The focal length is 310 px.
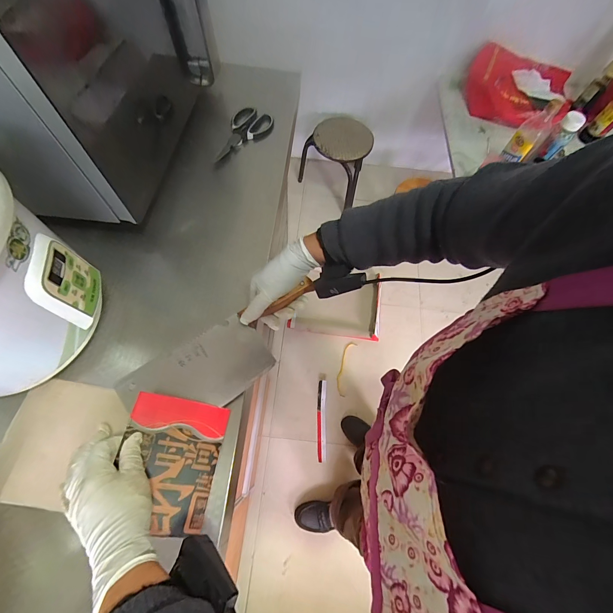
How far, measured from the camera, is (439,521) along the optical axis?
153 millimetres

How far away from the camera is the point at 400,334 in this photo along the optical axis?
4.209 feet

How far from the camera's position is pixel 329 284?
16.87 inches

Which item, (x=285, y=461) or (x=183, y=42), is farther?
(x=285, y=461)

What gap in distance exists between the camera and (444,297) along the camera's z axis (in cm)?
132.2

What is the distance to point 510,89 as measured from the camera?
1139 millimetres

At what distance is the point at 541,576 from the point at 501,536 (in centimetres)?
2.0

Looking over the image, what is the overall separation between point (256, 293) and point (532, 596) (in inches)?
15.14

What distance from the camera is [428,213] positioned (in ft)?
1.112

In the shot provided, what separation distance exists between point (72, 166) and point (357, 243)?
382mm

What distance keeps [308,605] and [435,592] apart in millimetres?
1112

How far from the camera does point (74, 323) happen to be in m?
0.398

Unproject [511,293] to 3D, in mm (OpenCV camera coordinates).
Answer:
(152, -9, 229)

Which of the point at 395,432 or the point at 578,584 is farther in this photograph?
the point at 395,432

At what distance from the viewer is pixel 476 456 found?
0.185 meters

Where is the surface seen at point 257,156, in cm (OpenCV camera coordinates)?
(-10.7, -32.6, 67.1)

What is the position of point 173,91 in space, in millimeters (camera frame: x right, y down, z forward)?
(-274, -444, 636)

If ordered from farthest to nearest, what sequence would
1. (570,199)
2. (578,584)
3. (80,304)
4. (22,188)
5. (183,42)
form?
(183,42)
(22,188)
(80,304)
(570,199)
(578,584)

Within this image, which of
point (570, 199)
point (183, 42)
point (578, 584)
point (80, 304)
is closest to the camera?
point (578, 584)

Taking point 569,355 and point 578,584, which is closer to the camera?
point 578,584

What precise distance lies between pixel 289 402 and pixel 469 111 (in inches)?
49.93

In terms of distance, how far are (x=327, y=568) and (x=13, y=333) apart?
1.124m

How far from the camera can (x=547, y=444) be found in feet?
0.524
